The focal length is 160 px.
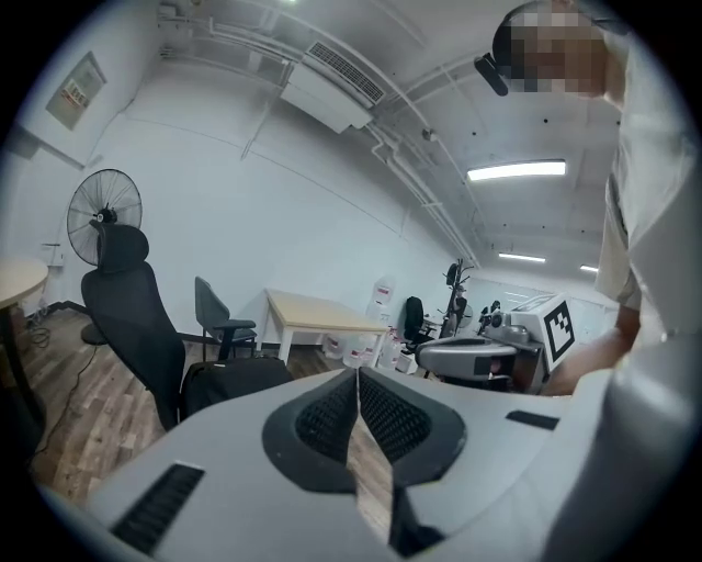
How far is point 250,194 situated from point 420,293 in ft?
11.85

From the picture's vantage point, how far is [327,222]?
2.07 meters

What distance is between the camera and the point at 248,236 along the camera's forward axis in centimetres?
156.2

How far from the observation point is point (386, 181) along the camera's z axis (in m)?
2.54

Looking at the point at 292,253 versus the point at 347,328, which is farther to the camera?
the point at 292,253

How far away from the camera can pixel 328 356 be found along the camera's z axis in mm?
2200

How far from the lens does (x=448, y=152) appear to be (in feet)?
5.23

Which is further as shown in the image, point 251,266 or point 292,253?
point 292,253

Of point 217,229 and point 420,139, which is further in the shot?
point 420,139

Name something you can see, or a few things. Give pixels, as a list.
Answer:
- bag (233, 384)

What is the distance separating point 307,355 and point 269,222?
5.656 ft

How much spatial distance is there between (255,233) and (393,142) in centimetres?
202.6

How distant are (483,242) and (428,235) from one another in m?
2.65

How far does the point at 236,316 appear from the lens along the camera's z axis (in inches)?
63.24

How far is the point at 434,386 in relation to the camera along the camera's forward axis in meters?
0.07

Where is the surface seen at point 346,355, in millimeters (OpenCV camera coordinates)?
(-81, 987, 2129)

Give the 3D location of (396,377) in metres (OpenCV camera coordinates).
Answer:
(0.028, 0.059, 0.094)

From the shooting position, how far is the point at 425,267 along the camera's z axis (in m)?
3.57
